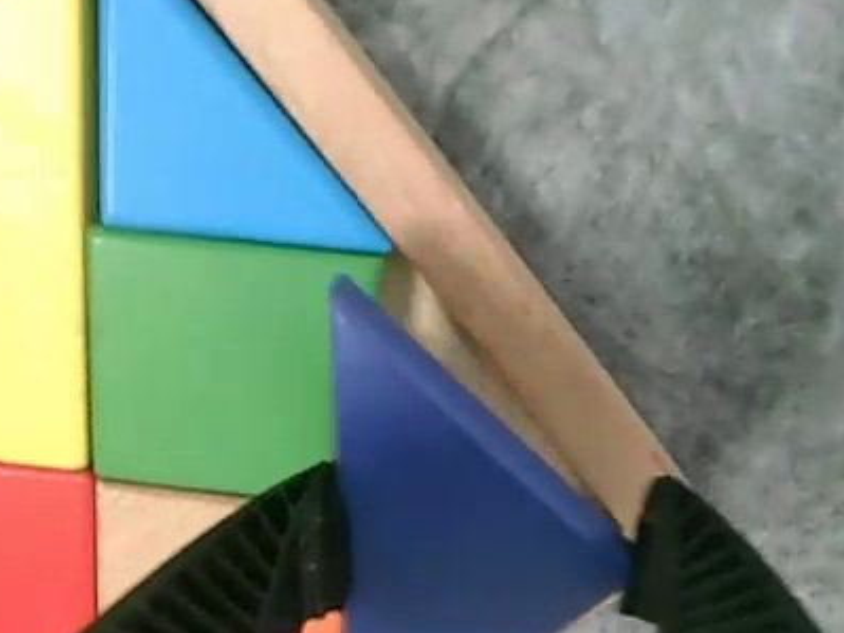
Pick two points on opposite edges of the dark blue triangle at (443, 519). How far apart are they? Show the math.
Real size: about 3.2 cm
Opposite edges: (350, 524), (606, 512)
Size in pixels = sqrt((606 - 350)^2 + (524 - 512)^2) = 256 px
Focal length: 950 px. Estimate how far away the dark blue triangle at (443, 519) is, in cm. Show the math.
Depth = focal length * real size / size in pixels = 950 * 3.2 / 256 = 11.9 cm
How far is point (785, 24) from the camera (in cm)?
11.4
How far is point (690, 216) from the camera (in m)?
0.12
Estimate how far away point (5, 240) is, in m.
0.12
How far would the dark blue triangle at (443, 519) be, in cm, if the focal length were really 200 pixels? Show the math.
Depth = focal length * real size / size in pixels = 200 * 3.2 / 256 = 2.5 cm
